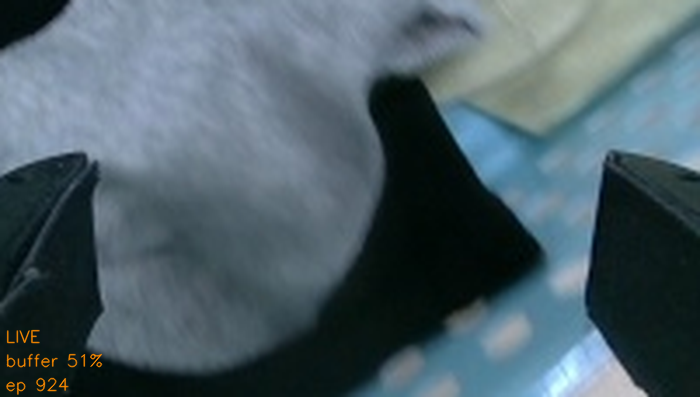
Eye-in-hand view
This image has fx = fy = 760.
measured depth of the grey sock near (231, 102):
148 mm
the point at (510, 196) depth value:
177 mm
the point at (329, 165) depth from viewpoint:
158 mm
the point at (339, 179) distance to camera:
159 mm
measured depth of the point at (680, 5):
183 mm
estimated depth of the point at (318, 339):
153 mm
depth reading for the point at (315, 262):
158 mm
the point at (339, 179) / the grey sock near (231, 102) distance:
28 mm
